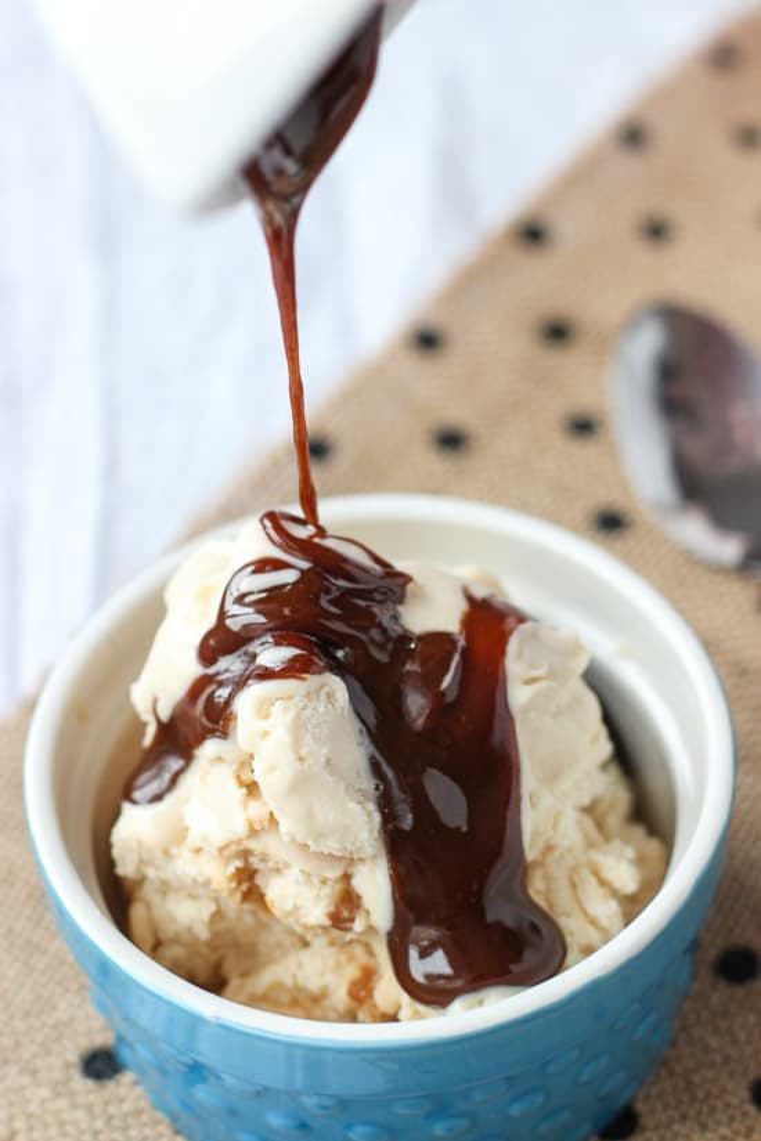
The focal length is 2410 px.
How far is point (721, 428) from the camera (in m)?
0.435
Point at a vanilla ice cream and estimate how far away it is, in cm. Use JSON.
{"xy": [316, 816], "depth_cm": 29.7}
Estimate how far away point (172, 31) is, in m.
0.292
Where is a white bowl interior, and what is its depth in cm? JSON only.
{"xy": [442, 535], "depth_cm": 34.9}
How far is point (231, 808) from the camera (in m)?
0.302
